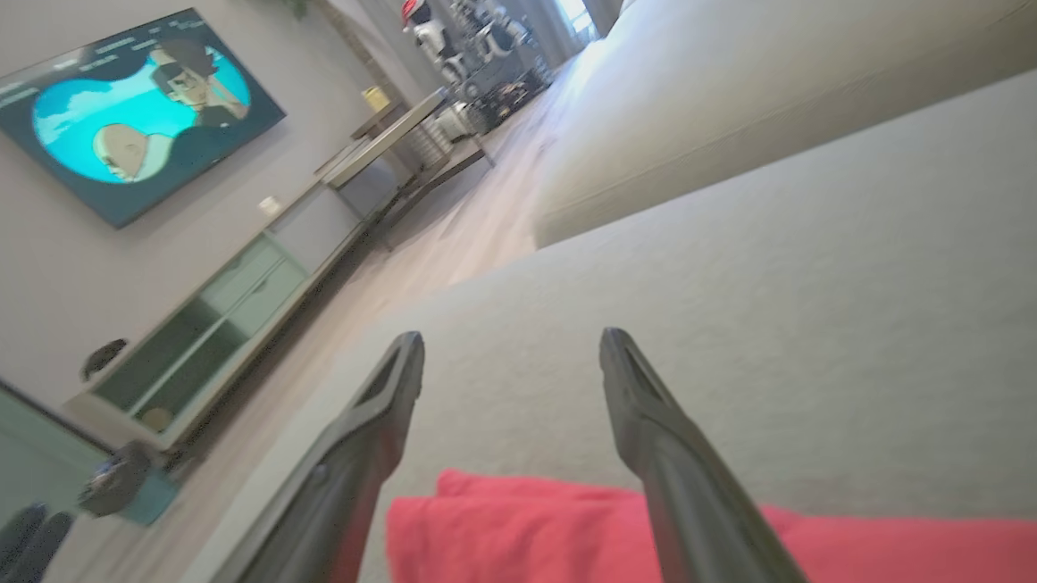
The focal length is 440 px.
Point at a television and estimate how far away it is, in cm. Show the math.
Position in the image: (126, 108)
Edge pixels: (84, 45), (181, 189)
Apparent size = sqrt((181 - 84)**2 + (189 - 45)**2) = 174 px
True size ~ 77.8 cm
Distance from the camera = focal length * true size / apparent size = 440 * 77.8 / 174 = 196.7 cm
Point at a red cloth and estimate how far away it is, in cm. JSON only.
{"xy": [559, 533], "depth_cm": 13.6}
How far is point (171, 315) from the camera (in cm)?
201.3
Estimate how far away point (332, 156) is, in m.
2.81
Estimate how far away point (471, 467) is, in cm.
24.6
